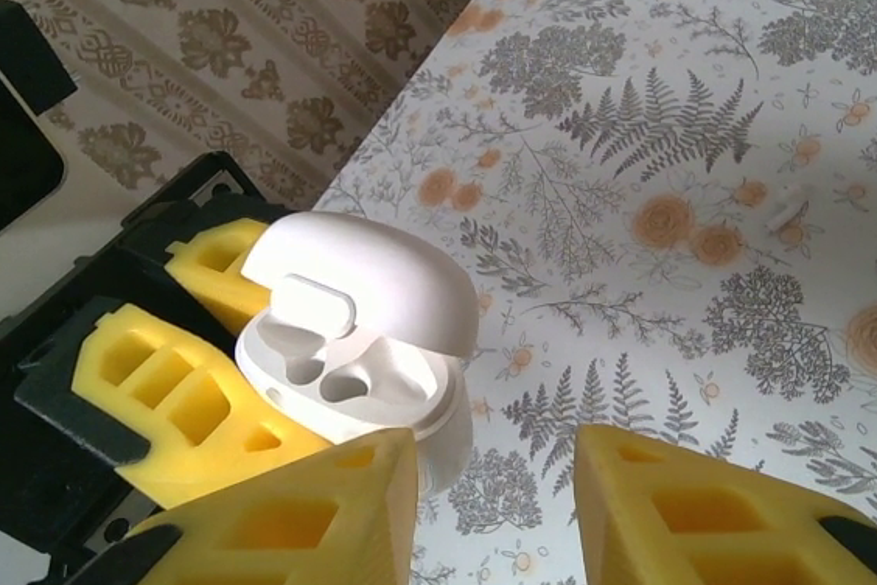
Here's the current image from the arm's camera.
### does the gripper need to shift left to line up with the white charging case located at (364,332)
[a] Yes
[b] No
a

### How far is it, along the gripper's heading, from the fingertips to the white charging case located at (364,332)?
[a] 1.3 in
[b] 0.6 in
b

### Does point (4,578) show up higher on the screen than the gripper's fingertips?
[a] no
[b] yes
a

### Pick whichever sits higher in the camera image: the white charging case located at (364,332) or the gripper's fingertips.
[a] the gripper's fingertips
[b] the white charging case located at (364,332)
b

